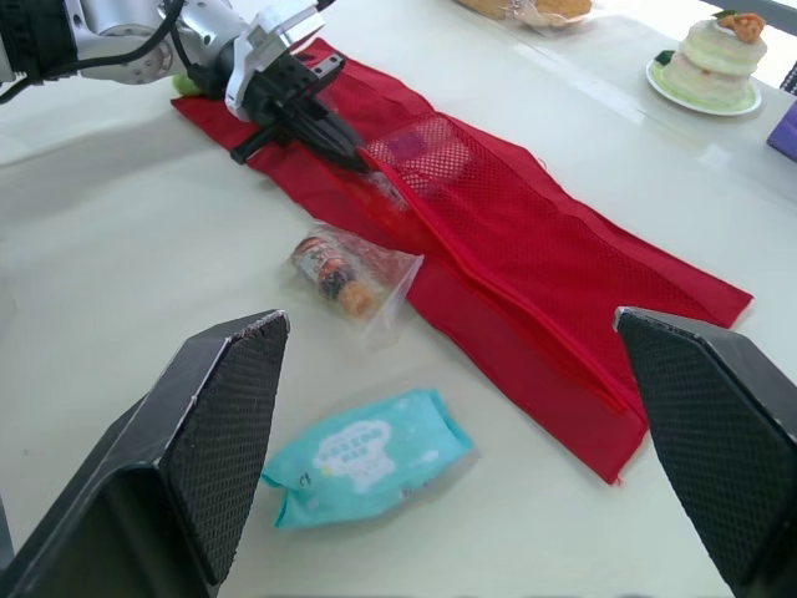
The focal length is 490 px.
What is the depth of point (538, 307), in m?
0.315
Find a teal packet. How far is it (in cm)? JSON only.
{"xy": [364, 460], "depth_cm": 23.5}
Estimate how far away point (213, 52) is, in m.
0.365
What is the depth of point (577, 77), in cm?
52.0
